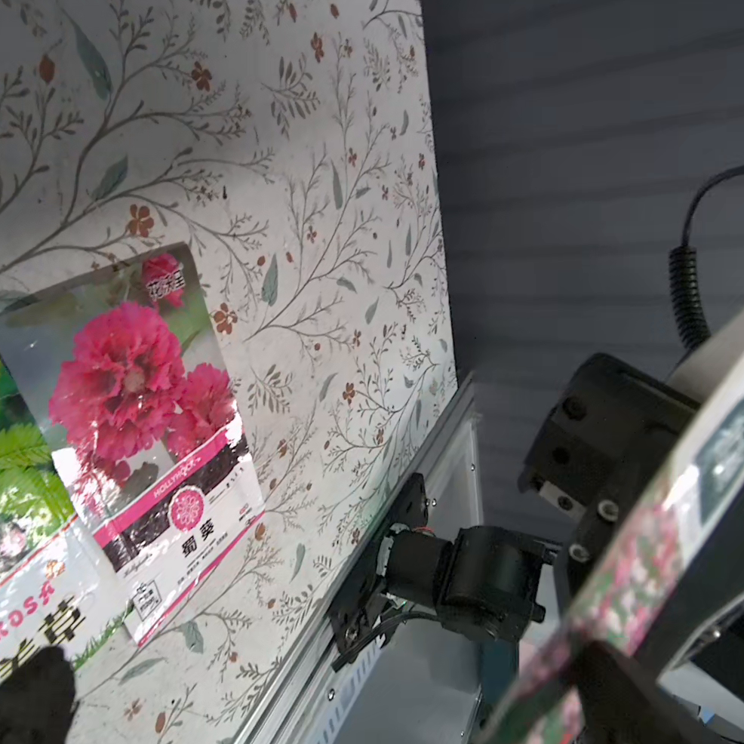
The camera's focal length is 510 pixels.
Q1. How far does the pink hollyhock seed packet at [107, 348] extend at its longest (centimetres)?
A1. 17.9

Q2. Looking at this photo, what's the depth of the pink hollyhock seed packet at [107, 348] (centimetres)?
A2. 24.3

